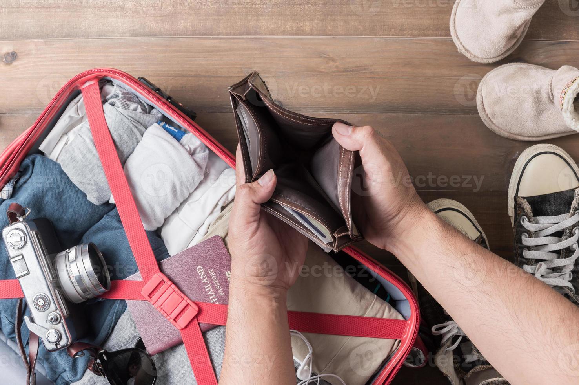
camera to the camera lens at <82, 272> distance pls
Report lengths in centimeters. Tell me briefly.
That's 45.1 centimeters.
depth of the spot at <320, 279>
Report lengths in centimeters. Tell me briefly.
Close to 48.2 centimeters.
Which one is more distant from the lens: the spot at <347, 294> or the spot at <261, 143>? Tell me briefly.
the spot at <347, 294>
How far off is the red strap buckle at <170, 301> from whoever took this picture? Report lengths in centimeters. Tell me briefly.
It's roughly 46.9 centimeters from the lens.
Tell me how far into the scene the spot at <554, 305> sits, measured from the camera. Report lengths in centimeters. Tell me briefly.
I'd say 41.1 centimeters.
